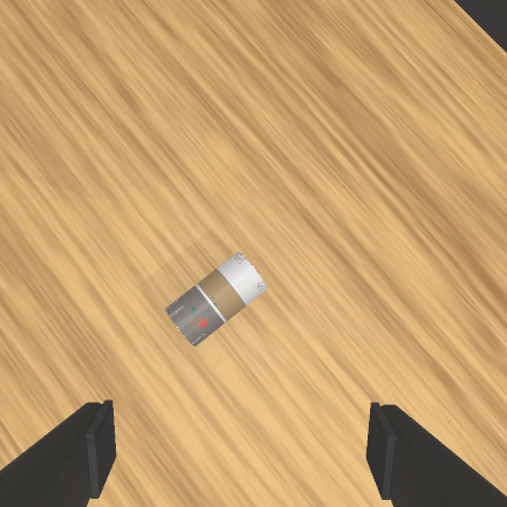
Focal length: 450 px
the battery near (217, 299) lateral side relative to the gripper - left
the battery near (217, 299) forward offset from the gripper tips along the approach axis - 4.6 in
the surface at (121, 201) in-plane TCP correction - left 2.9 in / up 1.6 in
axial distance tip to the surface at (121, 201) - 6.5 in
